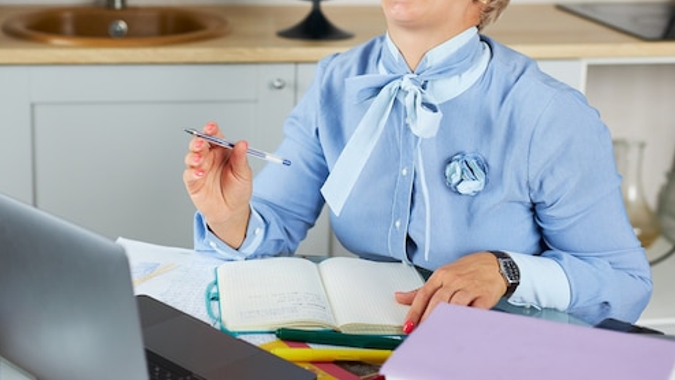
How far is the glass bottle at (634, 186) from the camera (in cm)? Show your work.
Edges: (627, 139), (646, 248)
Actual size ≈ 30.9 cm
Apparent size = √((646 − 627)² + (248 − 139)²) = 111 px
Focal length ≈ 1140 px
Distance from the camera = focal length × actual size ÷ apparent size = 1140 × 30.9 ÷ 111 = 317.4 cm
